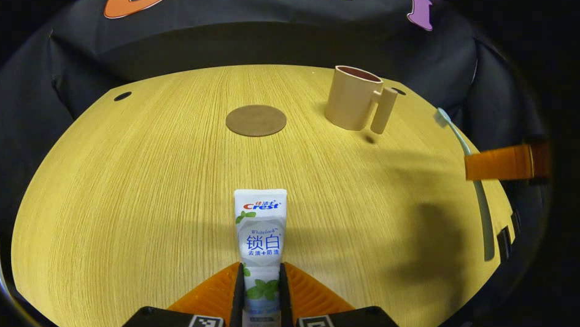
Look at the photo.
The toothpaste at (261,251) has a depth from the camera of twelve centimetres.
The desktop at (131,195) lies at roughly sixteen centimetres from the camera.
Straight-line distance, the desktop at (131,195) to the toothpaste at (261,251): sixteen centimetres.
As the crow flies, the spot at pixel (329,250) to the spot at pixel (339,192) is seven centimetres.
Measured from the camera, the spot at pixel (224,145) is twenty-three centimetres away.
